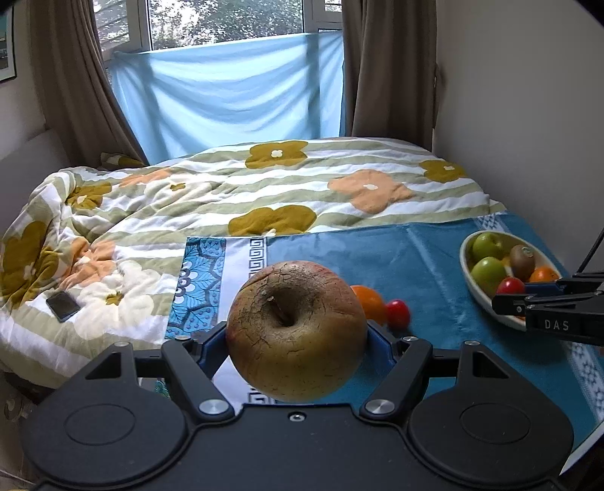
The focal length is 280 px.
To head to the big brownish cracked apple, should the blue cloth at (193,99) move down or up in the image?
down
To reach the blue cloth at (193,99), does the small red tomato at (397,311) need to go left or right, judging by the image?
left
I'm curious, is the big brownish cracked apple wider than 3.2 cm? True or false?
true
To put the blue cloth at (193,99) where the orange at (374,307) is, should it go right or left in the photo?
right
